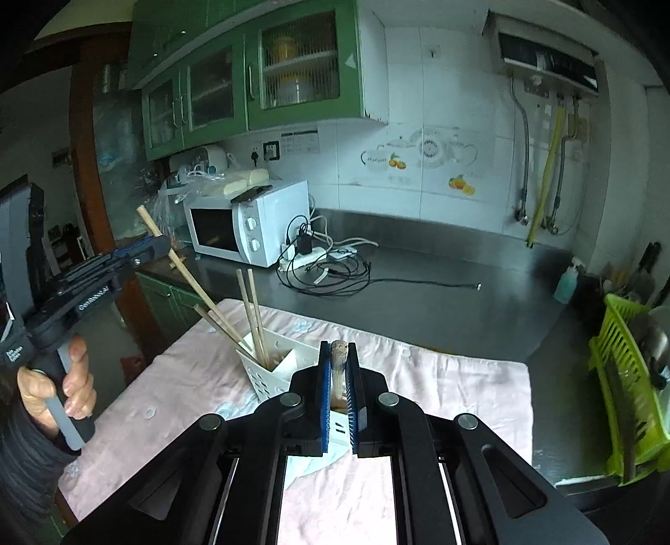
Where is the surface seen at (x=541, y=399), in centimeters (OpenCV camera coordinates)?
(42.9, 23.6, 36.5)

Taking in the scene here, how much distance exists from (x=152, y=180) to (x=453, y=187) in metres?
1.501

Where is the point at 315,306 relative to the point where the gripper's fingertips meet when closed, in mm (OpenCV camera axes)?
(-49, 20, 556)

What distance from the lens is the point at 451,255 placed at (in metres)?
0.912

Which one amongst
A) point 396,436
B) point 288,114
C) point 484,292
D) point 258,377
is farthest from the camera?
point 484,292

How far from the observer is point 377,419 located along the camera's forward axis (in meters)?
0.074

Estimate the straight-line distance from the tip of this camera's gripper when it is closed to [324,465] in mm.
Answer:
299

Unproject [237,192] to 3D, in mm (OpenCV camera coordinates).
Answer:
(-348, -333, 843)

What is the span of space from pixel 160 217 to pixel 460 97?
1.358 m

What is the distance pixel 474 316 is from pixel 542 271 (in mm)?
479

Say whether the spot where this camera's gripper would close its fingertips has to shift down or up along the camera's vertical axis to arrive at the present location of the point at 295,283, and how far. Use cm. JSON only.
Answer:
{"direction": "up", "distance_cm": 4.3}

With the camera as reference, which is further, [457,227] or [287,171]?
[287,171]

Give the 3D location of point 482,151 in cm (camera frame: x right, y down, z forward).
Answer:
(50.9, -45.9, 68.9)

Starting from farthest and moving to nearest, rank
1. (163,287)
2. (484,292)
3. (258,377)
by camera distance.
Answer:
1. (163,287)
2. (484,292)
3. (258,377)

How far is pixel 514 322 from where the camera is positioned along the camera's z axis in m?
0.577

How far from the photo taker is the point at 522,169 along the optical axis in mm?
647

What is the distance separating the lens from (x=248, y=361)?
1.099 feet

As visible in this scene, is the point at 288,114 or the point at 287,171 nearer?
the point at 288,114

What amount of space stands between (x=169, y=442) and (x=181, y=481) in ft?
1.436

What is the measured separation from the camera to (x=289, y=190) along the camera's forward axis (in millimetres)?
856

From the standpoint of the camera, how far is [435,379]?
0.442m

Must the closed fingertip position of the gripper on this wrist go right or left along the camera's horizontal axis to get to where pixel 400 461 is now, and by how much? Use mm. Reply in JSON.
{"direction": "right", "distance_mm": 16}

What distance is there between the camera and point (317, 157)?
0.950m

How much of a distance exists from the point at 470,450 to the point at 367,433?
0.104 ft

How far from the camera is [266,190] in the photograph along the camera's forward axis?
79.7cm

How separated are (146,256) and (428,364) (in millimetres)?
490

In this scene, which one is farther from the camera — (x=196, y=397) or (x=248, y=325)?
(x=248, y=325)
